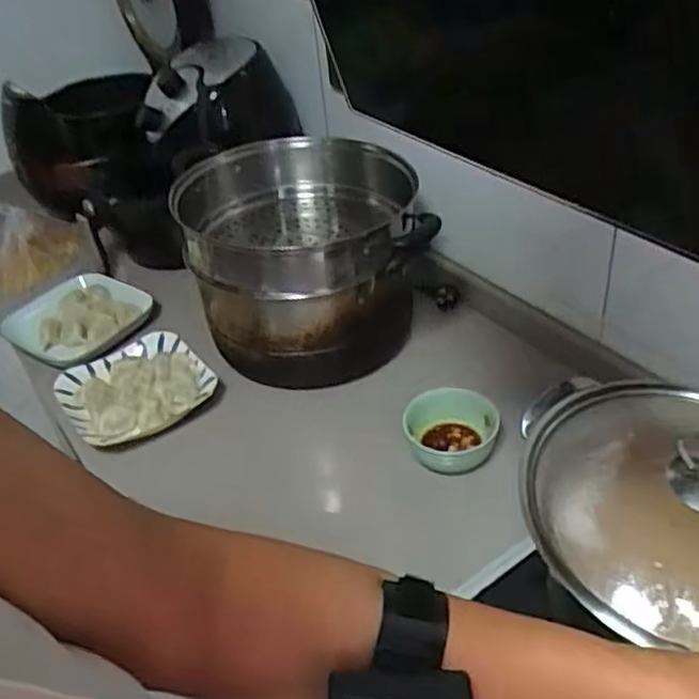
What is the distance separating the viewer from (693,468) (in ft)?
1.71

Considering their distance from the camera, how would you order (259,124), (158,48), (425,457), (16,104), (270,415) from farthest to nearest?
(158,48)
(16,104)
(259,124)
(270,415)
(425,457)

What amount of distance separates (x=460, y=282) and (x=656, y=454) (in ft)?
1.53

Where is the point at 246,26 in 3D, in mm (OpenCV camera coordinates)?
(-176, -551, 1260)

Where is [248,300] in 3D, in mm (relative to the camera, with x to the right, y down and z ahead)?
(-118, -57, 866)

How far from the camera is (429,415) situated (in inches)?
34.80

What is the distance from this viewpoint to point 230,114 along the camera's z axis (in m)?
1.17

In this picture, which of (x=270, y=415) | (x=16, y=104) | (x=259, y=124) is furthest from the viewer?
(x=16, y=104)

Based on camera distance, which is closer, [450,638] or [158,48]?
[450,638]

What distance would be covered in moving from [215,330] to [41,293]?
1.324 ft

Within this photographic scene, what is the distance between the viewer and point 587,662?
15.31 inches

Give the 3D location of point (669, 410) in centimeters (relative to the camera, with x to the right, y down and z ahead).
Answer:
(26.8, 5.1, 61.9)

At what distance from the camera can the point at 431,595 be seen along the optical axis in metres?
0.41

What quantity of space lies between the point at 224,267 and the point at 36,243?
564mm

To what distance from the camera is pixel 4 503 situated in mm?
296

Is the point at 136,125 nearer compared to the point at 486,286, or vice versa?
the point at 486,286

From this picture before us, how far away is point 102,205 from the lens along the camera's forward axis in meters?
1.23

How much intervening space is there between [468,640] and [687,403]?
0.34 m

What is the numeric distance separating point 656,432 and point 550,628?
28.3 centimetres

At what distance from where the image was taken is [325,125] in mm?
1211

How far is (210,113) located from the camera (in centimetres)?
117.2

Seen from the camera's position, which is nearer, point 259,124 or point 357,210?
point 357,210

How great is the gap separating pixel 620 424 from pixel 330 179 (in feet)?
1.94
